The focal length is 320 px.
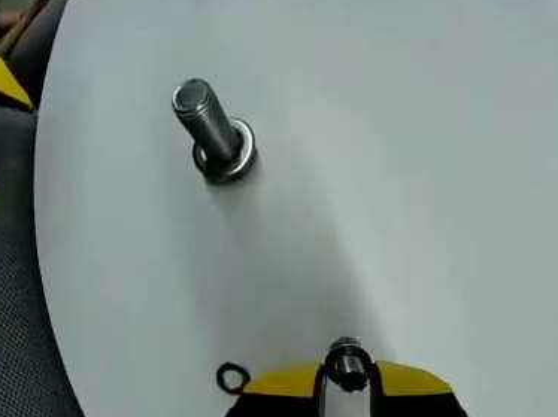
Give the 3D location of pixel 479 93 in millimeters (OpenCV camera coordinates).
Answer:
(136, -85, 178)

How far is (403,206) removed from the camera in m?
0.164

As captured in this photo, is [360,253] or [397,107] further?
[397,107]

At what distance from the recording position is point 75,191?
203 mm

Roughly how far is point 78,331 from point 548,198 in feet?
1.078

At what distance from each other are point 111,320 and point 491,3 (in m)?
0.409

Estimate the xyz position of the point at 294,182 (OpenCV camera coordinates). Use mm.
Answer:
(9, -15, 177)

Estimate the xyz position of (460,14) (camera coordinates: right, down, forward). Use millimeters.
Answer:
(147, -175, 203)

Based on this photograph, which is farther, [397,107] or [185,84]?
[397,107]

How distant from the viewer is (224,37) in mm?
221

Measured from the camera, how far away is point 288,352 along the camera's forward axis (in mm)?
152

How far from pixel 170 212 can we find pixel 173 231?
0.012 meters

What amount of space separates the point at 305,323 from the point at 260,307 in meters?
0.025

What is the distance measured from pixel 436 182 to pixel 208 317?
0.150 metres

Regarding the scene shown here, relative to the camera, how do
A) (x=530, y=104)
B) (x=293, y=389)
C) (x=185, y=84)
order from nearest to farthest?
(x=293, y=389)
(x=185, y=84)
(x=530, y=104)

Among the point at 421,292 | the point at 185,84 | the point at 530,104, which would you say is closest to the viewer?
the point at 185,84

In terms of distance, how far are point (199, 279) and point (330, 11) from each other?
0.219 meters

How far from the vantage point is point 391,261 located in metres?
0.157

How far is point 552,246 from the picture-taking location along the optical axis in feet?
0.464

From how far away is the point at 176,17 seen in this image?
241mm

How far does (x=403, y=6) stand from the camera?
0.210m

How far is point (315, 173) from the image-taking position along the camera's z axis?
0.580 ft

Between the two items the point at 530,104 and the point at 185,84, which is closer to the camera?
the point at 185,84
